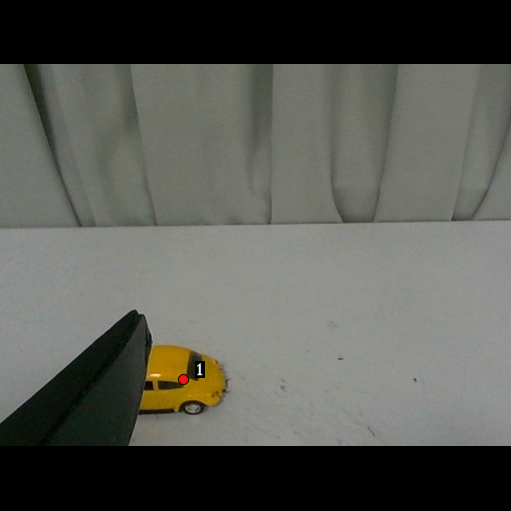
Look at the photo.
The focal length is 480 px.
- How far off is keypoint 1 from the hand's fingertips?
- 28.4 cm
